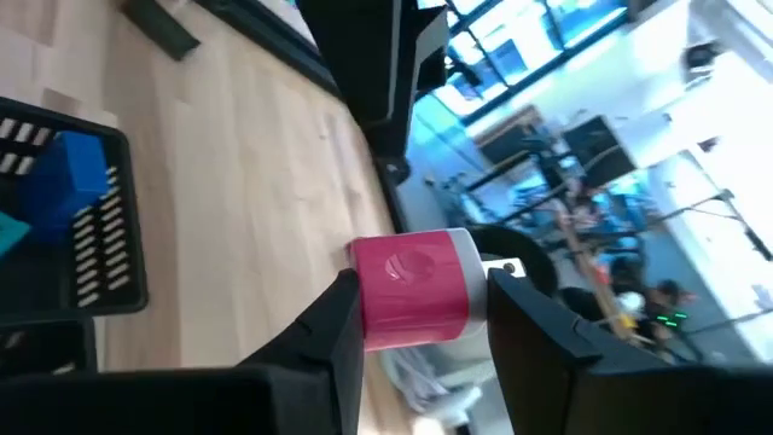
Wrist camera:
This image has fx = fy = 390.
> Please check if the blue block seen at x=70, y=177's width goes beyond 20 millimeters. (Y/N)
Y
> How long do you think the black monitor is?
512 millimeters
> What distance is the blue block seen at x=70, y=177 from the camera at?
184 millimeters
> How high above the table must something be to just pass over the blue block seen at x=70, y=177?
63 millimeters
